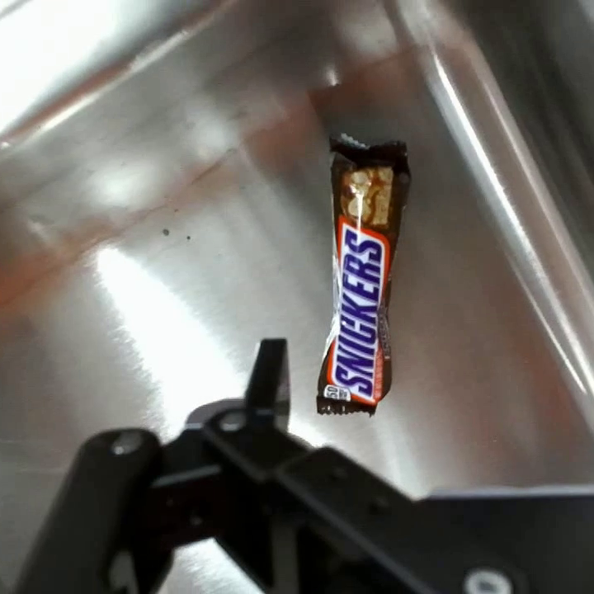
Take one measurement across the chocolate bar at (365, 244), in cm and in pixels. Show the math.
True span ~ 11.9 cm
Edges: (357, 412), (370, 145)
Span in pixels = sqrt((370 - 357)**2 + (412 - 145)**2) = 267 px
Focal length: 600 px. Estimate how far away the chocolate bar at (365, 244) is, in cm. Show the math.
Distance from the camera = focal length * true span / span in pixels = 600 * 11.9 / 267 = 26.7 cm
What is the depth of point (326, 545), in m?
0.084
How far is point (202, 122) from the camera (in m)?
0.262
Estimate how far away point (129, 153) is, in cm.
26.8
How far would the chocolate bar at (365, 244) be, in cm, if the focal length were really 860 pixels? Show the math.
Distance from the camera = focal length * true span / span in pixels = 860 * 11.9 / 267 = 38.3 cm
